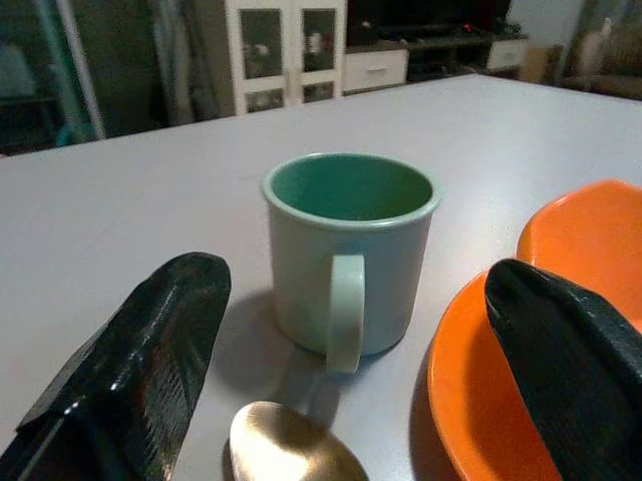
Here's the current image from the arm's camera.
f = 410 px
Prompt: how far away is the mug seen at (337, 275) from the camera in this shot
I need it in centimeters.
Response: I'd say 15.1 centimeters.

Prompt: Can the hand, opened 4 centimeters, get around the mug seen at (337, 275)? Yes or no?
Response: No

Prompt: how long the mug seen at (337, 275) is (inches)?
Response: Roughly 4.1 inches.

